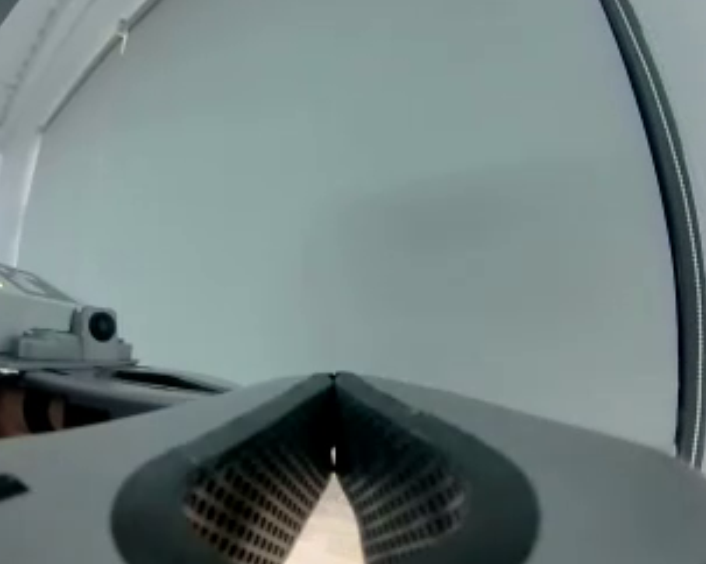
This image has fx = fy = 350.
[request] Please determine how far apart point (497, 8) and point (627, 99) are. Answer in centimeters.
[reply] 27.4cm.
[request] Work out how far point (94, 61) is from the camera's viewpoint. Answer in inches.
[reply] 56.3in.
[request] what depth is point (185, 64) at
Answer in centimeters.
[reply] 95.0cm.
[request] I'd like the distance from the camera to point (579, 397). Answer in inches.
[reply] 18.7in.
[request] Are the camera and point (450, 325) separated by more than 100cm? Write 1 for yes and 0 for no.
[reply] 0
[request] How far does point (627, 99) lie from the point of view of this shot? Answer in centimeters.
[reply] 39.9cm.
